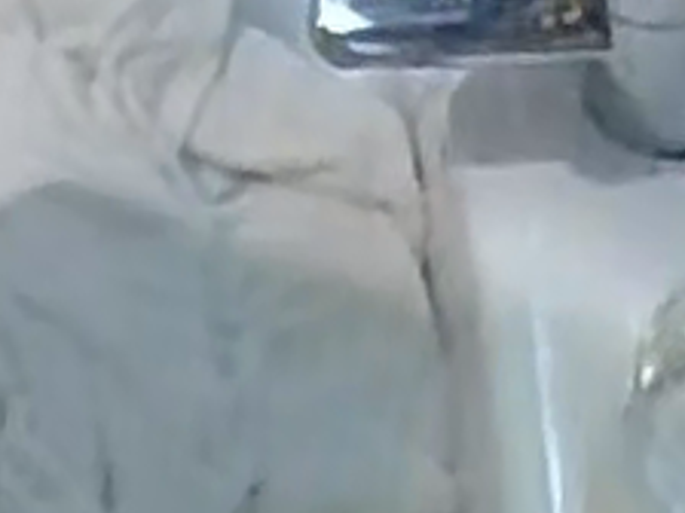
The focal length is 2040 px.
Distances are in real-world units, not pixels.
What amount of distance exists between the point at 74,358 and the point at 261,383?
61mm

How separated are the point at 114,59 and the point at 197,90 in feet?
0.102

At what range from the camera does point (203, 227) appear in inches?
27.00

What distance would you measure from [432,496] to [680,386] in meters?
0.096

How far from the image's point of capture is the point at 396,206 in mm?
703

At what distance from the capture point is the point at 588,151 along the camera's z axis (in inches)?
25.44

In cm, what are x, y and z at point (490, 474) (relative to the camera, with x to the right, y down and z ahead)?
(4.7, 7.0, 65.5)

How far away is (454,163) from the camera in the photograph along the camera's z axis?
64.6cm

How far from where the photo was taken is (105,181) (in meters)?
0.688

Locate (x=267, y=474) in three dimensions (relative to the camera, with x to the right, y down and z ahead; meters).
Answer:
(-0.024, 0.070, 0.654)

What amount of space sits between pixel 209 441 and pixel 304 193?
10.4 centimetres

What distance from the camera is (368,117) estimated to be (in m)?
0.716

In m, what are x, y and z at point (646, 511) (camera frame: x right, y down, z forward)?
(0.089, 0.075, 0.607)

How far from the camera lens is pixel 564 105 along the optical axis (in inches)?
25.68

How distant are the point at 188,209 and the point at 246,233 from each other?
2.2cm

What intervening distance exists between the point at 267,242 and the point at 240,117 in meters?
0.051

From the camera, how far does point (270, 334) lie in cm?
66.7

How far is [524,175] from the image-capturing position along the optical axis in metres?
0.638
